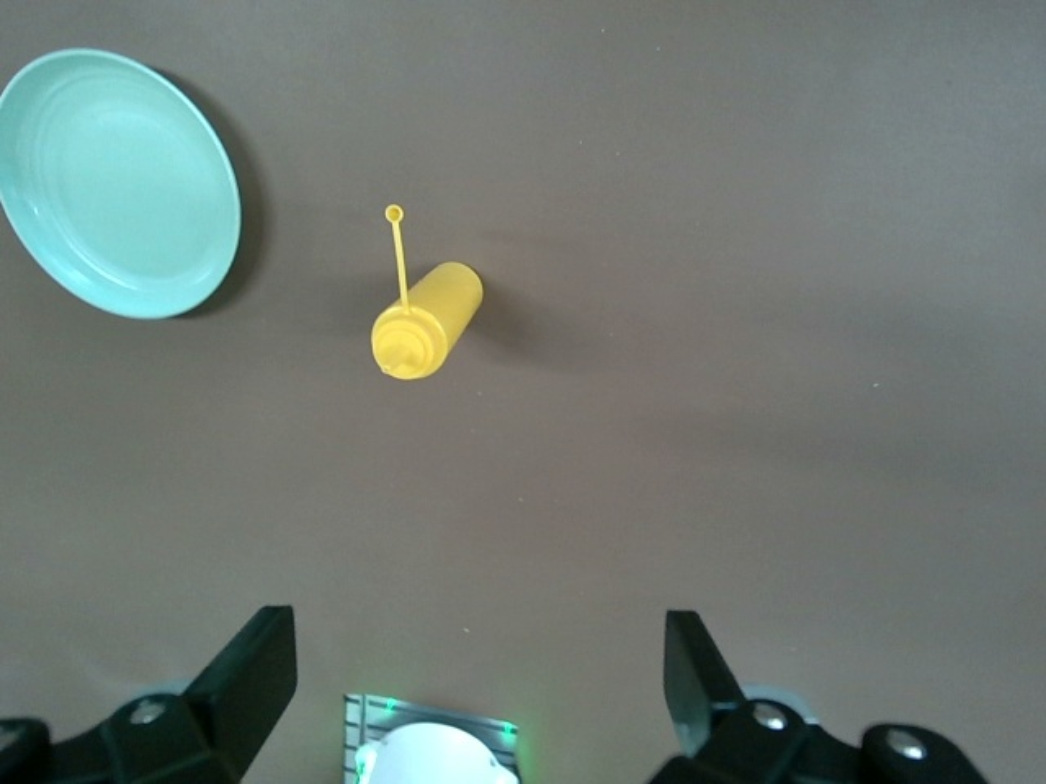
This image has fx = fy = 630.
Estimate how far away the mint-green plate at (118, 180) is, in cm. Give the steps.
Real size: about 19.9 cm
Edge pixels: (120, 56), (120, 314)
Size in pixels = 314 - 56 = 258 px
Distance from the camera = focal length * real size / size in pixels = 630 * 19.9 / 258 = 48.6 cm
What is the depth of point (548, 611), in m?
0.633
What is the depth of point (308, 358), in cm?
55.4
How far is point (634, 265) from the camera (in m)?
0.493
